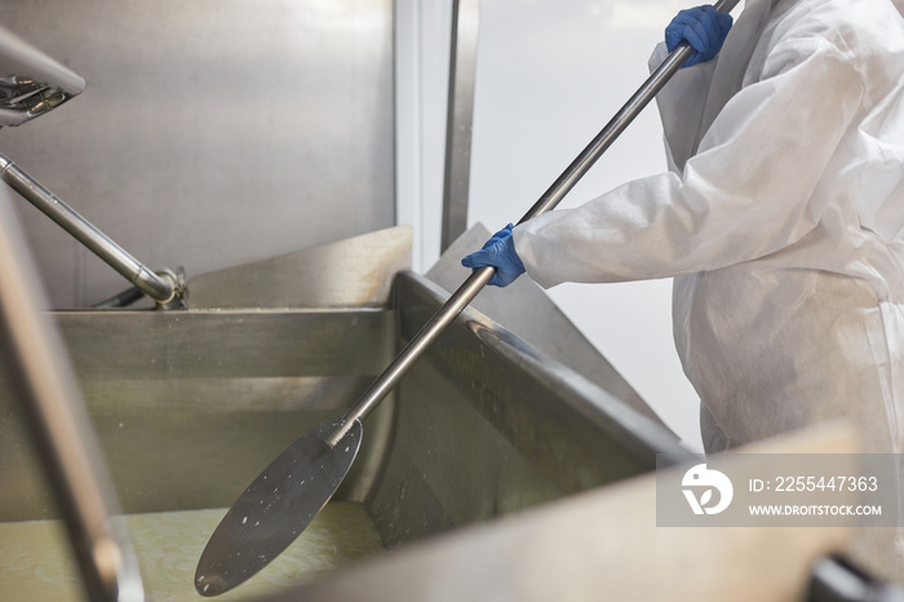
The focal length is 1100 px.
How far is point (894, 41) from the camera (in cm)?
164.6
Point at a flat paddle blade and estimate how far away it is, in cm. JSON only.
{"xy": [275, 508], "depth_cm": 167.4}
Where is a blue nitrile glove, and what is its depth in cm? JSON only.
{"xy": [497, 259], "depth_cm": 192.8}
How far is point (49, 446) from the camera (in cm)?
90.3
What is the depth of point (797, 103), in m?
1.627
